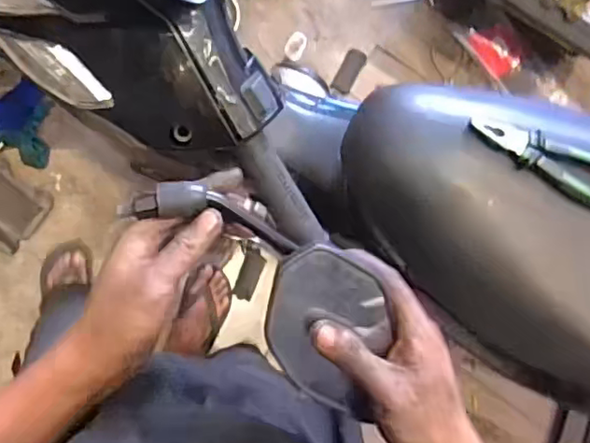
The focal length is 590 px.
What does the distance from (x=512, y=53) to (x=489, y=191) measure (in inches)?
42.71

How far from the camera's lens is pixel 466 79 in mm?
1667

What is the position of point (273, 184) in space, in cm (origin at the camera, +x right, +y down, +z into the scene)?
(-1.9, -3.1, 48.6)

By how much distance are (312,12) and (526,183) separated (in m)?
1.02

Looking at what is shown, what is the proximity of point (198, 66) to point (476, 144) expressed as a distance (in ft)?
1.23

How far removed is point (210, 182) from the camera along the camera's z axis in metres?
0.39

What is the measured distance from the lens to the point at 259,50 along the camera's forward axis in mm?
1505

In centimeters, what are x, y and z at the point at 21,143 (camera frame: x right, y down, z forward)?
(-65.9, -18.7, 133.8)

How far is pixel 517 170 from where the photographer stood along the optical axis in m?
0.69

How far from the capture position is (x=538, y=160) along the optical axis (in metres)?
0.67

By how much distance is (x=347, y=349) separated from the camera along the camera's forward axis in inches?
15.29

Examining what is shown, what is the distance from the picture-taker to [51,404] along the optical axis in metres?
0.35

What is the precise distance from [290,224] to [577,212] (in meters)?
0.35

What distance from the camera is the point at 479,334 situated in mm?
904

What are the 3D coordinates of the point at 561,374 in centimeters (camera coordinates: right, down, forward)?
(32.7, 18.7, 83.0)

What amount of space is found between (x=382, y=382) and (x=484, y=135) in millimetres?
378

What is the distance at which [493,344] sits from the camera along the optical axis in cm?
89.7
